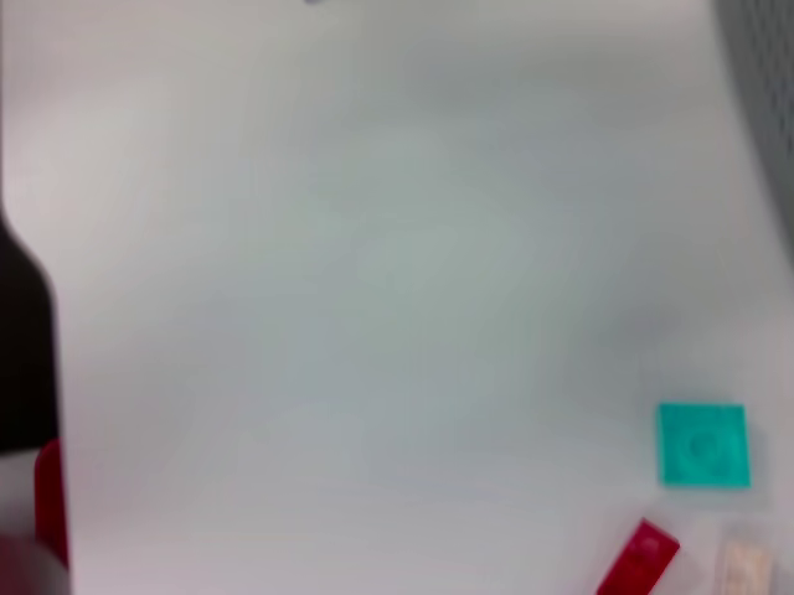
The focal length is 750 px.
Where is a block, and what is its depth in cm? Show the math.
Location: (704, 453)
Opposite edges: (704, 404), (704, 486)
Apparent size = 486 − 404 = 82 px
True size ≈ 3.1 cm
Depth = focal length × true size / apparent size = 750 × 3.1 / 82 = 28.4 cm
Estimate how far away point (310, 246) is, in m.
0.345
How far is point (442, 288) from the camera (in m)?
0.331
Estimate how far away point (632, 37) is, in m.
0.363
